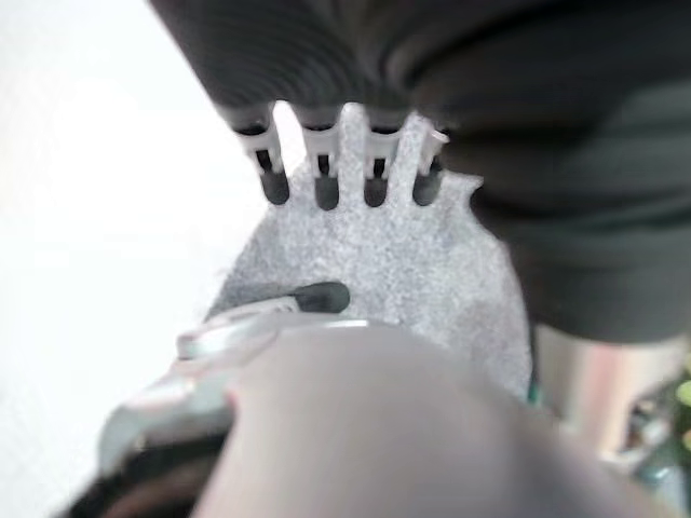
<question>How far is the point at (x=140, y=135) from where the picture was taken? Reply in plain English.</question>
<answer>The depth of the point at (x=140, y=135) is 70.2 centimetres.</answer>
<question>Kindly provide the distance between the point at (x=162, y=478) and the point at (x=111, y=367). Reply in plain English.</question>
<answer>A straight line from the point at (x=162, y=478) to the point at (x=111, y=367) would be 67.3 centimetres long.</answer>
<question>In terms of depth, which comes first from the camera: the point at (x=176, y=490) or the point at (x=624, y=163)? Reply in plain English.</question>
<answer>Comparing how far the point at (x=176, y=490) and the point at (x=624, y=163) are from the camera, the nearer is the point at (x=624, y=163).</answer>
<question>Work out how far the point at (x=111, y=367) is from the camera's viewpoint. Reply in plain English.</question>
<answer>From the lens, the point at (x=111, y=367) is about 64.3 centimetres away.</answer>
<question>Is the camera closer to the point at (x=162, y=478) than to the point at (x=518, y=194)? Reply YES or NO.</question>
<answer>NO</answer>
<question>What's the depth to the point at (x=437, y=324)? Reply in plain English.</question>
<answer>The photo places the point at (x=437, y=324) at a depth of 70.2 centimetres.</answer>
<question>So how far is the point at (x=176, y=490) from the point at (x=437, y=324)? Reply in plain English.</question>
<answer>The real-world distance between the point at (x=176, y=490) and the point at (x=437, y=324) is approximately 63.9 centimetres.</answer>
